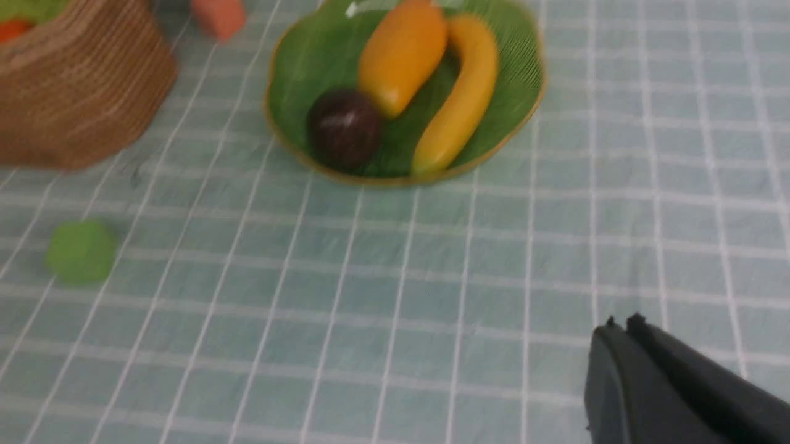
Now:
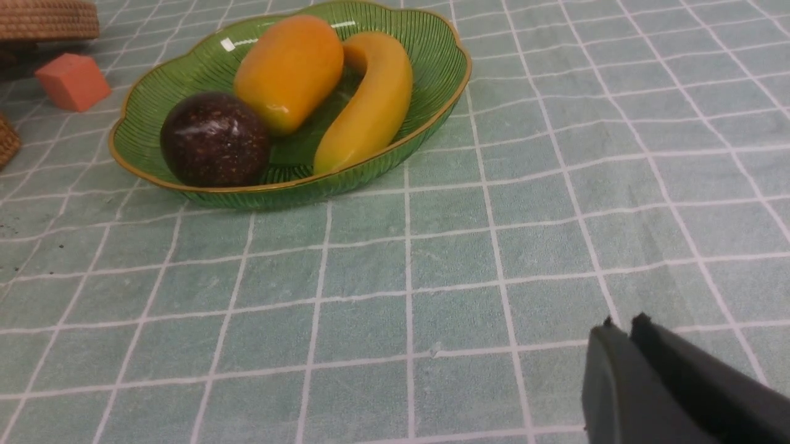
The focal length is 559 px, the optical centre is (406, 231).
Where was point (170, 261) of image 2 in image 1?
[302, 219]
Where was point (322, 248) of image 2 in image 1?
[408, 229]
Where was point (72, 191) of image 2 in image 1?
[225, 135]
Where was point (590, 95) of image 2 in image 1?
[632, 119]
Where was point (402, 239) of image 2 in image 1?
[465, 233]
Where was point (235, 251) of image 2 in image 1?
[348, 219]
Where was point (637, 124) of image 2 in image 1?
[658, 160]
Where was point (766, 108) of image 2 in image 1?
[760, 164]
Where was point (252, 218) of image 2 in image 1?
[361, 192]
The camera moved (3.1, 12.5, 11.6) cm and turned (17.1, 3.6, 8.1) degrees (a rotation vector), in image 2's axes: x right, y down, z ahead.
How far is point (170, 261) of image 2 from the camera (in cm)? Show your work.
Match in image 1: (302, 219)
Lens distortion: small
Corrected for the turn = (302, 219) rotated by (-17.1, -3.6, -8.1) degrees = (271, 409)
Parallax in y = 409 - 261 = 148 px
Pixels from centre = 409 - 231 = 178 px
Depth = (focal length × move down - pixels from centre × move ahead) / parallax = (559 × 12.5 - 178 × 11.6) / 148 = (6987.5 - 2064.8) / 148 = 4922.7 / 148 = 33.3 cm
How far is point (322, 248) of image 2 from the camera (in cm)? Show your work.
Match in image 1: (408, 229)
Lens distortion: small
Corrected for the turn = (408, 229) rotated by (-17.1, -3.6, -8.1) degrees = (384, 403)
Parallax in y = 403 - 248 = 155 px
Pixels from centre = 403 - 231 = 172 px
Depth = (focal length × move down - pixels from centre × move ahead) / parallax = (559 × 12.5 - 172 × 11.6) / 155 = (6987.5 - 1995.2) / 155 = 4992.3 / 155 = 32.2 cm
